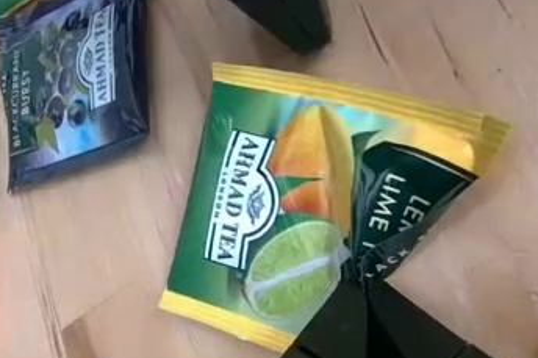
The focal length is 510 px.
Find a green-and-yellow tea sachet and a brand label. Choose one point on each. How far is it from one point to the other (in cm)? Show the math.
Green-and-yellow tea sachet: at (335, 166), depth ≈ 12.4 cm
Brand label: at (244, 205), depth ≈ 13.5 cm
Offset in the image plane ≈ 2.5 cm
Depth offset = 13.5 - 12.4 = 1.1 cm
Distance = √(offset in the image plane² + depth offset²) = √(2.5² + 1.1²) = 2.7 cm
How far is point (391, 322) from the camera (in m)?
0.085
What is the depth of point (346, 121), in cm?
12.4
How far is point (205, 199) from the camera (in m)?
0.141
